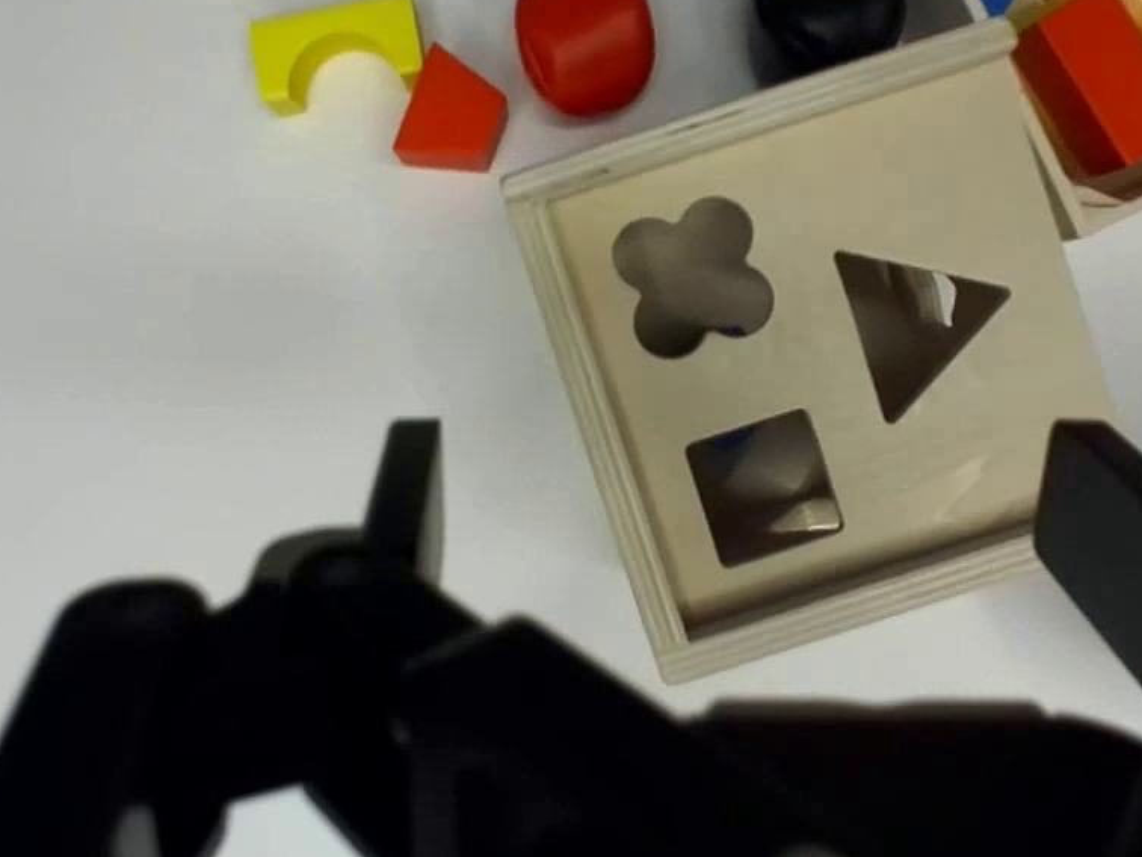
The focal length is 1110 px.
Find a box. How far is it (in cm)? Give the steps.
Pixel: (799, 272)
Opposite edges: (752, 95), (916, 604)
Size in the image = sqrt((916 - 752)**2 + (604 - 95)**2) = 535 px
Actual size ~ 14.5 cm
Distance = focal length * actual size / size in the image = 1110 * 14.5 / 535 = 30.1 cm
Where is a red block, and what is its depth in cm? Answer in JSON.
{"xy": [1095, 76], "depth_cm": 38.2}
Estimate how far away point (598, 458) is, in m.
0.302
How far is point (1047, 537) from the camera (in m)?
0.158
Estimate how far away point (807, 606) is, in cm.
30.3
